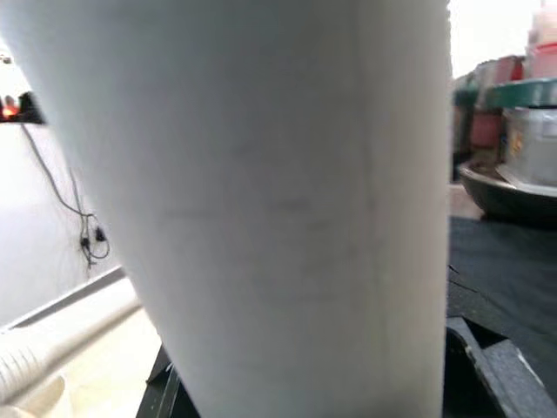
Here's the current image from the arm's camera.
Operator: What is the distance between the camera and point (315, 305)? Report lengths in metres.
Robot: 0.053
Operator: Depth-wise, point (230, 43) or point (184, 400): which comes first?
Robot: point (230, 43)
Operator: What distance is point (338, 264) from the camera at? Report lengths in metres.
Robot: 0.051
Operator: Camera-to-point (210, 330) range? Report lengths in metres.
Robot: 0.057
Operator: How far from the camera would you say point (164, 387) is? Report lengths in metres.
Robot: 0.066
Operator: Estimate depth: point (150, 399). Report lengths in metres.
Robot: 0.064
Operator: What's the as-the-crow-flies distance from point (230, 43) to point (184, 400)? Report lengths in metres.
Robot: 0.061
